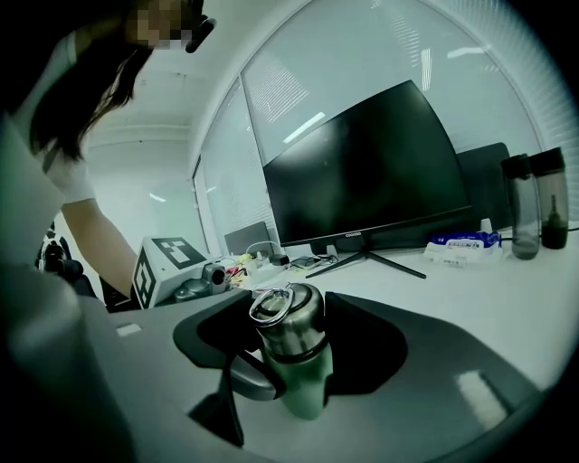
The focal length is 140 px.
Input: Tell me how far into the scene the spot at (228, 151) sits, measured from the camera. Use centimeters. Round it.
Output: Roughly 110cm from the viewpoint.
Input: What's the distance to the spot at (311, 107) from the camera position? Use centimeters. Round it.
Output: I'd say 51cm.
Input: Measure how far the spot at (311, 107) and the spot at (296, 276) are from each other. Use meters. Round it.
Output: Roughly 0.74m in a straight line.
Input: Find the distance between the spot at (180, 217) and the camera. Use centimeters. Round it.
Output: That's 212cm.
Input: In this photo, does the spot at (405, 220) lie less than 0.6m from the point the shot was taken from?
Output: yes
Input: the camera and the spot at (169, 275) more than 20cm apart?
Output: no
